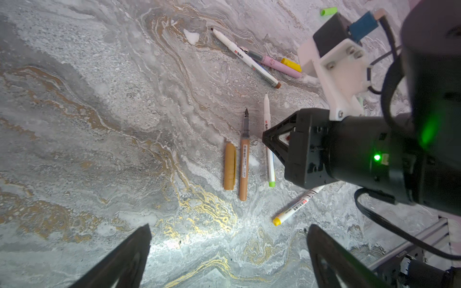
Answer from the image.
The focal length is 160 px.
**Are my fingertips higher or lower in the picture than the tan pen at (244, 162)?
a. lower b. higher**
a.

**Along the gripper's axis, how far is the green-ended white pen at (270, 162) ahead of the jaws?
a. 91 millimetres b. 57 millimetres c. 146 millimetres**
c.

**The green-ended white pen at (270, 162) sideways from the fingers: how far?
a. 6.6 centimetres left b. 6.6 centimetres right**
b.

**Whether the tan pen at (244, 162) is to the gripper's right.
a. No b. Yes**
b.

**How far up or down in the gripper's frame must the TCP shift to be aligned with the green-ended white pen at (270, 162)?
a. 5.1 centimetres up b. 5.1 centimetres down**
b.

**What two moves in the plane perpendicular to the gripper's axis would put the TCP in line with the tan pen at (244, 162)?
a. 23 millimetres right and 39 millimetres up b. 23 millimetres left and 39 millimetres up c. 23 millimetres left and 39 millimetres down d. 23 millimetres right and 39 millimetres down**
d.

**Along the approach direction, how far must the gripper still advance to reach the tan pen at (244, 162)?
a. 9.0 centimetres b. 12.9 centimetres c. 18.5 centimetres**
b.

